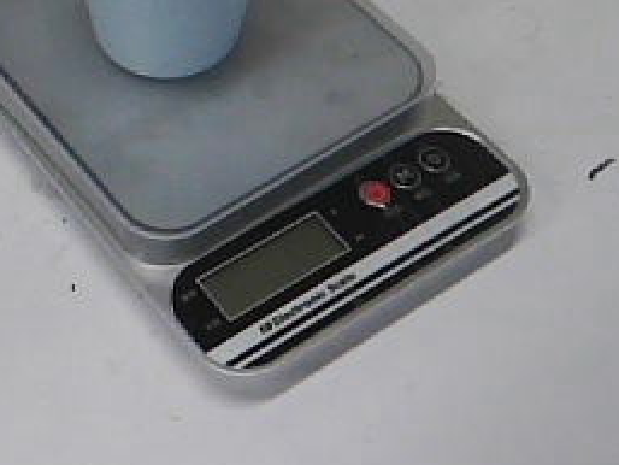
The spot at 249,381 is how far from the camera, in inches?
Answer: It's roughly 16.3 in from the lens.
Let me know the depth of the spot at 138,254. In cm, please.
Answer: Approximately 41.5 cm.
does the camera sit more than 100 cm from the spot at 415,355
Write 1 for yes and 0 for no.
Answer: 0
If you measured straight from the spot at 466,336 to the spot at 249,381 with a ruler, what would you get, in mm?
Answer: About 81 mm, straight-line.
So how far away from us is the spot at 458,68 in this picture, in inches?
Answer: Estimated at 20.4 in.
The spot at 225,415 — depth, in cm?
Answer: Depth: 40.7 cm.
